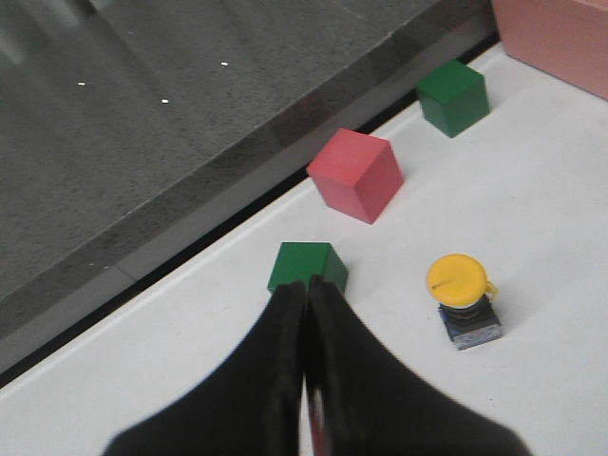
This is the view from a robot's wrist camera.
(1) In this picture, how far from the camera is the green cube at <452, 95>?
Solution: 0.448 m.
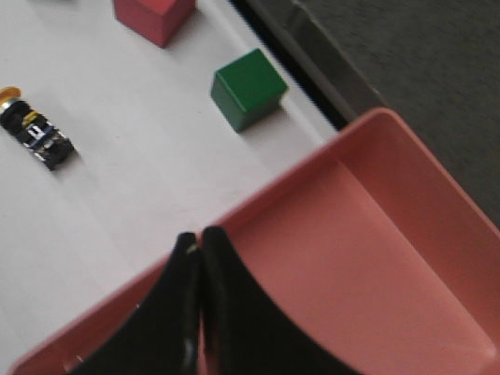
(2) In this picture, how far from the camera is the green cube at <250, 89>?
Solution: 0.399 m.
